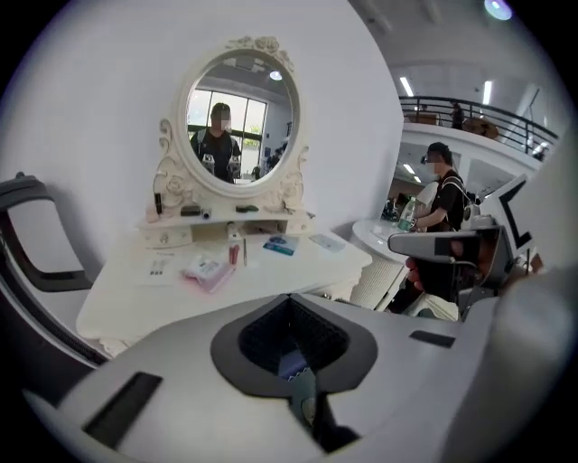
<question>Looking at this photo, what's the depth of the point at (232, 282)? Round it.</question>
<answer>roughly 32 cm</answer>
<question>Camera-to-point at (317, 221) range? Round it.</question>
<answer>roughly 89 cm</answer>
<question>How much distance separates the camera from the point at (373, 213)? Round it.</question>
<answer>roughly 139 cm</answer>
<question>Could you check if the point at (405, 155) is closer to the camera than 600 cm? True or false?</question>
<answer>true</answer>
<question>Are the camera and the point at (328, 246) more than 30 cm apart? True or false?</question>
<answer>true</answer>
